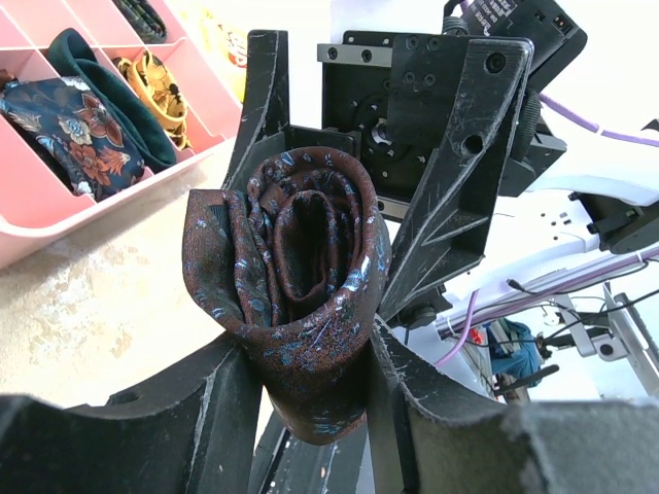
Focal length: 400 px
**Question:** Going by depth from the camera, is the surface at (295, 401) the nearer one relative to the surface at (58, 67)?
**Answer:** Yes.

**Question:** Estimate the distance from the camera to the surface at (566, 242). Measure in inches.
**Answer:** About 18.4 inches.

**Question:** From the camera, how far is the surface at (66, 147), in inches?
**Answer:** About 9.6 inches.

**Question:** Work out how far the surface at (61, 373) is from the camera's viewpoint. Measure in inches.
**Answer:** About 10.3 inches.

**Question:** Range to the surface at (235, 167), in inches?
**Answer:** About 7.9 inches.

**Question:** If I'm looking through this camera, how far away is the surface at (638, 218), in inches?
**Answer:** About 16.6 inches.

**Question:** Measure the straight-line distance from the surface at (638, 218) to the surface at (235, 167). Measure in inches.
**Answer:** About 17.1 inches.

